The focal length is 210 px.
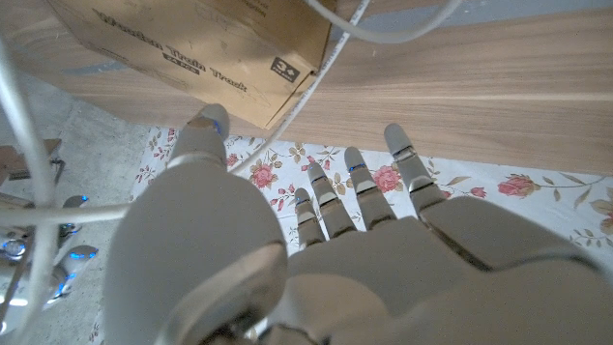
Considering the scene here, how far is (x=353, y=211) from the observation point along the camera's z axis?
40.6 centimetres

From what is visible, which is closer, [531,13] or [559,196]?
[531,13]

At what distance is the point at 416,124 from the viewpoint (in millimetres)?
307

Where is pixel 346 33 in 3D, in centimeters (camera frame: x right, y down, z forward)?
(3.6, -11.5, 19.8)

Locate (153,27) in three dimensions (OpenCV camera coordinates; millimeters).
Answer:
(-112, -97, 158)

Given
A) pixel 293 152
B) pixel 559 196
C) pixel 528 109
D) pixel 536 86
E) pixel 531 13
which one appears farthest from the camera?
pixel 293 152

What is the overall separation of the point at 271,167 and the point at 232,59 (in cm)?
34.1

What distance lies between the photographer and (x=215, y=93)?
0.729 ft

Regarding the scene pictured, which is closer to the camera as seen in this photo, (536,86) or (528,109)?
(536,86)

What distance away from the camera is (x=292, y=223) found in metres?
0.445

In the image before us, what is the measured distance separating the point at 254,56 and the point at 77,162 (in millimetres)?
891

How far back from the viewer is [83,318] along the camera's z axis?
0.640 m

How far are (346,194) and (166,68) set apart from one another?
32.8cm

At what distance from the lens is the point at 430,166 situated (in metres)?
0.381

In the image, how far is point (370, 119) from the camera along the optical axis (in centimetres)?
32.7

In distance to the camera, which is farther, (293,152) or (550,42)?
(293,152)

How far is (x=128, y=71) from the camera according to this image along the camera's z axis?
0.397m

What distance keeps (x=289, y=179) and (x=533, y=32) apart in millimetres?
387

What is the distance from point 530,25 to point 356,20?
12.1 centimetres

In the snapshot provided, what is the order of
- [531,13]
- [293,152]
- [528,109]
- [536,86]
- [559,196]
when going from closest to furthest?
[531,13] < [536,86] < [528,109] < [559,196] < [293,152]

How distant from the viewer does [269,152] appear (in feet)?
1.688

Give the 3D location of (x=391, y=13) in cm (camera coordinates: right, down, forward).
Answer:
(6.6, -11.5, 17.4)

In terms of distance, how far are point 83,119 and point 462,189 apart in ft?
3.456
